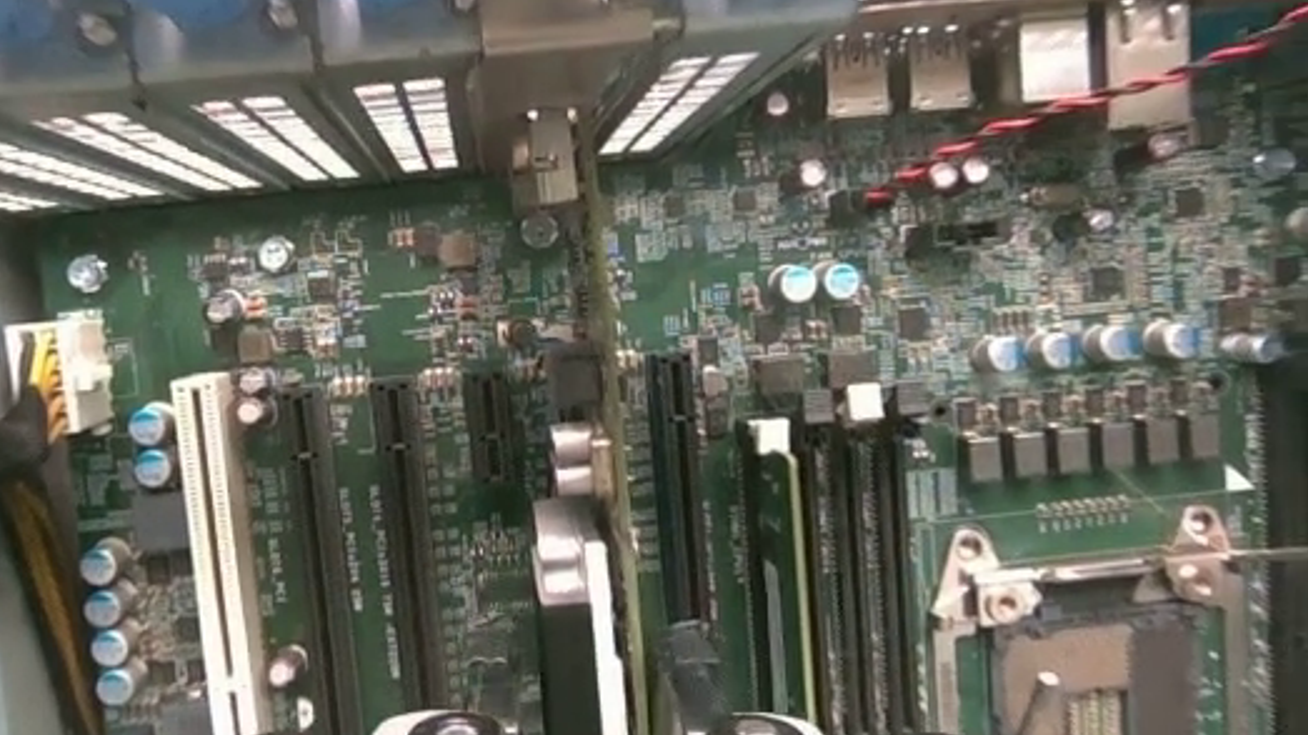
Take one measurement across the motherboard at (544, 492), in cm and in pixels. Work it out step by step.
True size ≈ 27.6 cm
Edge pixels: (80, 528), (1265, 438)
Apparent size = √((1265 - 80)² + (528 - 438)²) = 1188 px
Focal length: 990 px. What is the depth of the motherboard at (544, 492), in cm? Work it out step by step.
Depth = focal length × true size / apparent size = 990 × 27.6 / 1188 = 23.0 cm
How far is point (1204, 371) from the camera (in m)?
0.228
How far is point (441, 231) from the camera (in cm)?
22.0
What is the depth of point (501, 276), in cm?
22.1
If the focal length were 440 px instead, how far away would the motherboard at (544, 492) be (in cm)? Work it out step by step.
Depth = focal length × true size / apparent size = 440 × 27.6 / 1188 = 10.2 cm
